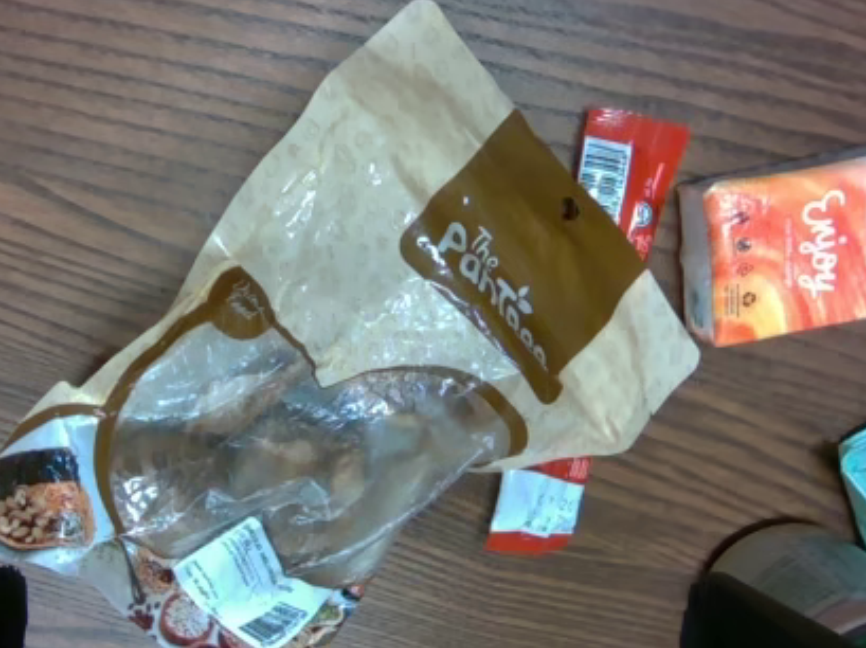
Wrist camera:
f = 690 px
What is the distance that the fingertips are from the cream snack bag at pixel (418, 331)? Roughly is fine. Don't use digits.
Twelve centimetres
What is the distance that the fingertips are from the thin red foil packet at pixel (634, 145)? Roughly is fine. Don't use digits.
Eighteen centimetres
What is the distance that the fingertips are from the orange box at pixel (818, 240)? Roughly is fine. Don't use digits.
Nineteen centimetres
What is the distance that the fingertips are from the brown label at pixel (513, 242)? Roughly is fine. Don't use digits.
Thirteen centimetres
